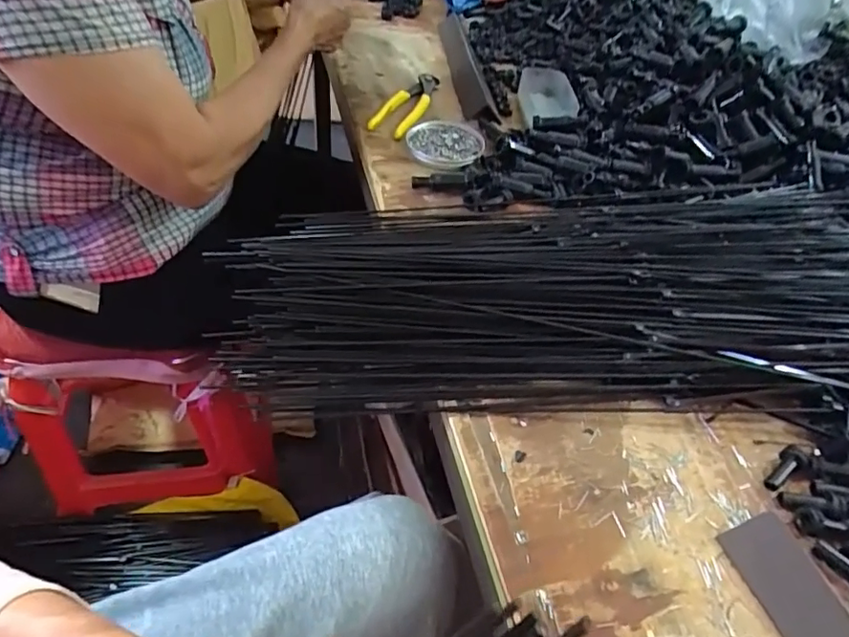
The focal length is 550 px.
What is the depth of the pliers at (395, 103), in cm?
72.2
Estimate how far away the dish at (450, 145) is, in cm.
66.7
